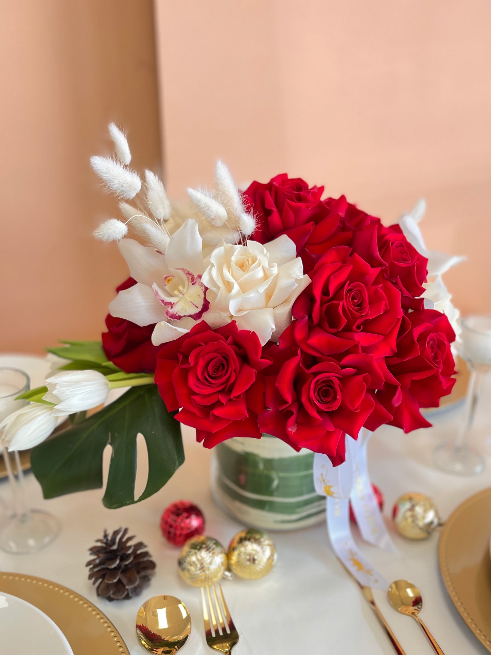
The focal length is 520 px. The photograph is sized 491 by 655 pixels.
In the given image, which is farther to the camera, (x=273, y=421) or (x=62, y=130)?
(x=62, y=130)

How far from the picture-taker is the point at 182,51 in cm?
110

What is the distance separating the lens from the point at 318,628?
0.54m

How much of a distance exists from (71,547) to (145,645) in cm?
18

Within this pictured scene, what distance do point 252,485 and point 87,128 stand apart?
90 cm

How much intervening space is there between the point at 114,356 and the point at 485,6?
3.91 feet

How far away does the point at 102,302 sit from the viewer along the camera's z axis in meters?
1.33

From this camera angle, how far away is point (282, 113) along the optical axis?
121 cm

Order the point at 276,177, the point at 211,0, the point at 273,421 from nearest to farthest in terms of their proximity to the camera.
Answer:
the point at 273,421, the point at 276,177, the point at 211,0

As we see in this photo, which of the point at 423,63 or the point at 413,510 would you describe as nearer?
the point at 413,510

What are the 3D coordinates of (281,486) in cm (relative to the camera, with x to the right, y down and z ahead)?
(4, 19, 61)

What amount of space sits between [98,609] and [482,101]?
1325 mm

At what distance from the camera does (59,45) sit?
1072 mm

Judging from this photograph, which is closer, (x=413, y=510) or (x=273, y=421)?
(x=273, y=421)

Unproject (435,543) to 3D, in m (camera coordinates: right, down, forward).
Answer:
(0.23, 0.27, 0.64)

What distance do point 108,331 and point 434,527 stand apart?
46cm

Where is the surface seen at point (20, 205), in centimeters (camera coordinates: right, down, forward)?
(-51, -27, 117)

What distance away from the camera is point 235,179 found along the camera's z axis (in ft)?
4.08

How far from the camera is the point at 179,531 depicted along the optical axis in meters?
0.63

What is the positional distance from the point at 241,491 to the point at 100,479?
170mm

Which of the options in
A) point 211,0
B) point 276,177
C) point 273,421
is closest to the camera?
point 273,421

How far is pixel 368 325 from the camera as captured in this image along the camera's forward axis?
19.5 inches

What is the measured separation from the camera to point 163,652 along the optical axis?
19.8 inches
